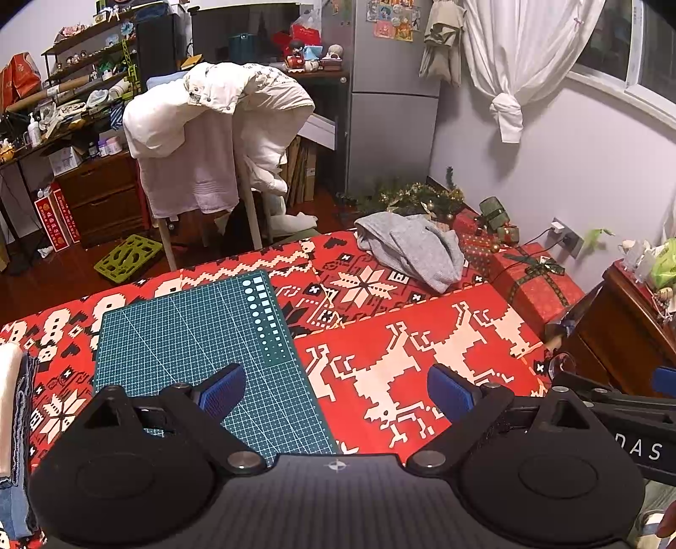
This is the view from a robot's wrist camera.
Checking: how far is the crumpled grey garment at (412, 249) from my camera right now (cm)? ~47.7 centimetres
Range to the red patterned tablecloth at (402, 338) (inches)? ~16.4 inches
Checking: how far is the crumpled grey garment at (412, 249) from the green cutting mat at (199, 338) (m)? ~0.343 metres
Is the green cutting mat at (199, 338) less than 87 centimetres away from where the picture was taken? Yes
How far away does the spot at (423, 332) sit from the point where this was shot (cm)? ~42.3 centimetres
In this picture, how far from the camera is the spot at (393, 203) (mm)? ~1514 millimetres
